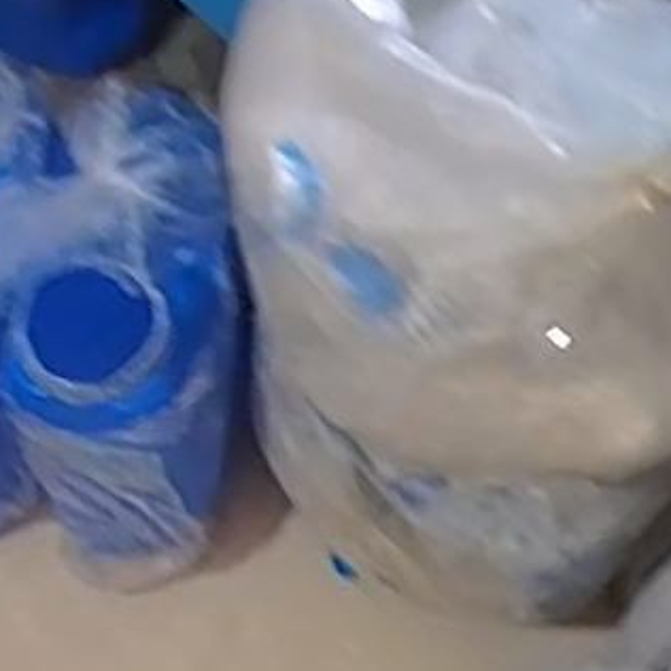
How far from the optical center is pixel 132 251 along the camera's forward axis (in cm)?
112.2

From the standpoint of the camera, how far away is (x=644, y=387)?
87.2 centimetres

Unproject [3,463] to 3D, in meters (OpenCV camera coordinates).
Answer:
(-0.336, 0.130, 1.353)

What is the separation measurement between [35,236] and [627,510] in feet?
1.79

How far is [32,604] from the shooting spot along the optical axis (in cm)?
149.7

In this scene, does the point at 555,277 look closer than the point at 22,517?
Yes

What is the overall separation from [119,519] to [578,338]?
55.3 cm

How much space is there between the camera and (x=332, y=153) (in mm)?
896

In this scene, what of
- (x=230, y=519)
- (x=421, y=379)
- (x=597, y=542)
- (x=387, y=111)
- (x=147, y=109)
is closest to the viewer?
(x=387, y=111)

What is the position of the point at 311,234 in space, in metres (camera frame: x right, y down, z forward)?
(-0.017, -0.068, 0.918)

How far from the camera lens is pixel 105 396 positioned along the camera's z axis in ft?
3.63

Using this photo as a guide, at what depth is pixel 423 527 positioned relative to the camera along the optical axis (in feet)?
3.58

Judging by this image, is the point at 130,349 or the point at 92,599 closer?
the point at 130,349

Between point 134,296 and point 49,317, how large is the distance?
0.267ft

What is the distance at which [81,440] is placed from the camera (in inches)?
45.73

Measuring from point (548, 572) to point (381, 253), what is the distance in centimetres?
32.6

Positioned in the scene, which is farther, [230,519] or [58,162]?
[230,519]

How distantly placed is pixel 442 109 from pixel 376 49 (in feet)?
0.17

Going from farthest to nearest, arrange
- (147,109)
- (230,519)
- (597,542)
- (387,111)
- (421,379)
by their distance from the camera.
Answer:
(230,519)
(147,109)
(597,542)
(421,379)
(387,111)

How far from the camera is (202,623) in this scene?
148.2 cm

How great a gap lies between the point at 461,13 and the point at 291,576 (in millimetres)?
725

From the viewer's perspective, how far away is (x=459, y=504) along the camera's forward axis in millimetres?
1073

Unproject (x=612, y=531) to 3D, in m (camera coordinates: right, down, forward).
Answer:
(0.216, 0.153, 1.043)
